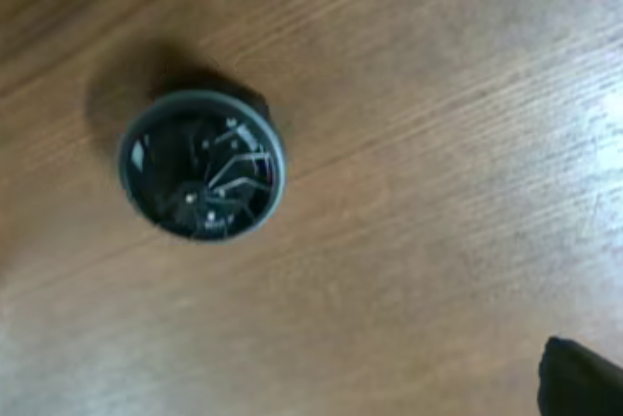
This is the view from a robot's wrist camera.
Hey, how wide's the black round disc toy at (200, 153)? The estimated width of the black round disc toy at (200, 153) is 5.1 centimeters.
